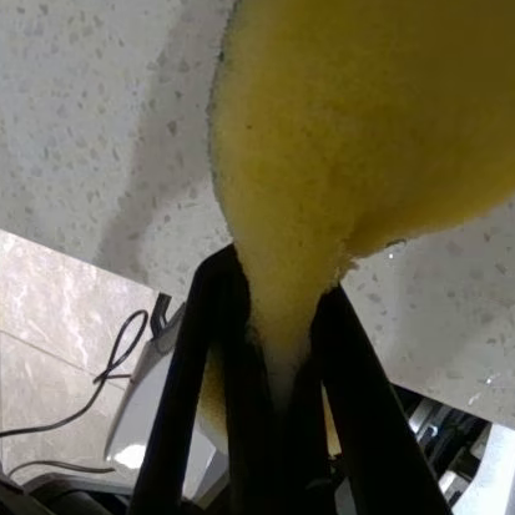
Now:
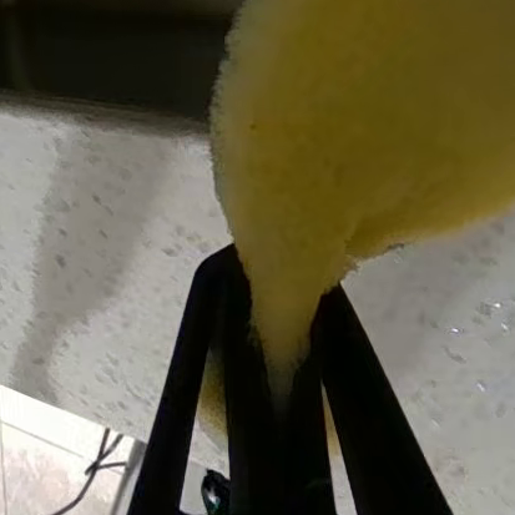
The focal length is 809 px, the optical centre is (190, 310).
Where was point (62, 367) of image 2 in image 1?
[160, 242]
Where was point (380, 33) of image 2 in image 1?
moved
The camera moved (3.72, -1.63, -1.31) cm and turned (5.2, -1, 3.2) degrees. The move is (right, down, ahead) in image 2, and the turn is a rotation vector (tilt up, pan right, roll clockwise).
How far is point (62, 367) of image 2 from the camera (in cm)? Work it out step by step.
Same point in image 1: (160, 242)
Lens distortion: small
Without the rotation = (160, 242) rotated by (-5.2, 1, -3.2) degrees = (173, 317)
Parallax in x = 173 - 62 = 111 px
Pixels from centre = 173 - 190 = -17 px
Depth = (focal length * move right - pixels from centre * move ahead) / parallax = (809 * 3.72 - (-17) * (-1.31)) / 111 = (3009.48 - 22.27) / 111 = 2987.21 / 111 = 26.9 cm
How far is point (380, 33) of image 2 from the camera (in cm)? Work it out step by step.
Same point in image 1: it moved, so can't triangulate
Depth by eye ≈ 10.3 cm
